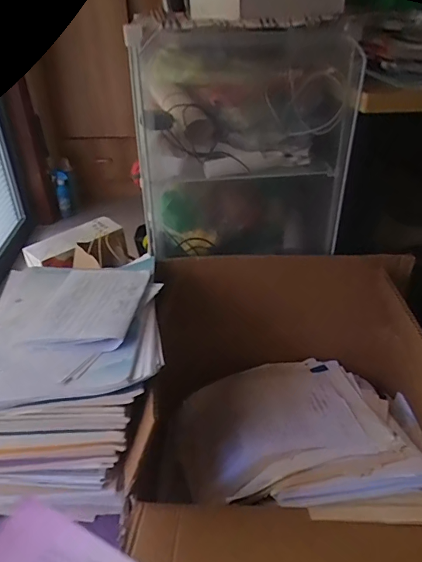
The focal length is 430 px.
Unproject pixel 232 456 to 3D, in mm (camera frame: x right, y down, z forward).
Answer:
(34, 283, 699)

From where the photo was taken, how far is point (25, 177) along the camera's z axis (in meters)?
1.865

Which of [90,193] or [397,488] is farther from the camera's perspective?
[90,193]

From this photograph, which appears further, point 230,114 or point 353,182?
point 353,182

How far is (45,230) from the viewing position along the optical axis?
200.8 centimetres

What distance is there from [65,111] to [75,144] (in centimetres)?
14.5

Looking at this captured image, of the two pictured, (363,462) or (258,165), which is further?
(258,165)

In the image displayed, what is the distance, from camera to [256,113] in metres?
0.673

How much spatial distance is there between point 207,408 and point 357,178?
0.605 m

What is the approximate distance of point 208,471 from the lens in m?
0.696

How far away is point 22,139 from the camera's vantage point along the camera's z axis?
178.1 centimetres

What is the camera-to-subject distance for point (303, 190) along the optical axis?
28.13 inches

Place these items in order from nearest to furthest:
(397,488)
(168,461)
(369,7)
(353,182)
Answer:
(397,488) → (369,7) → (168,461) → (353,182)

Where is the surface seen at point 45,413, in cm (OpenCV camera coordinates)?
(-19.5, 15.7, 51.2)

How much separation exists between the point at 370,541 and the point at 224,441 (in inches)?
11.37

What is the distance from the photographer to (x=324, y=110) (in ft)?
2.360

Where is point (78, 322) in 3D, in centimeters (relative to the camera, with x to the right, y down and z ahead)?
(-16.8, 5.2, 55.1)

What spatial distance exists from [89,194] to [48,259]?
42.81 inches

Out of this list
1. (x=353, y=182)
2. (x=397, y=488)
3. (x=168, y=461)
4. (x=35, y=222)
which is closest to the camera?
(x=397, y=488)

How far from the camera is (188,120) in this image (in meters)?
0.679

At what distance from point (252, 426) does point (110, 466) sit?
0.845 ft

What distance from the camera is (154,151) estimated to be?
0.646 m

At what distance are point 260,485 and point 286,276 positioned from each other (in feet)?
1.059
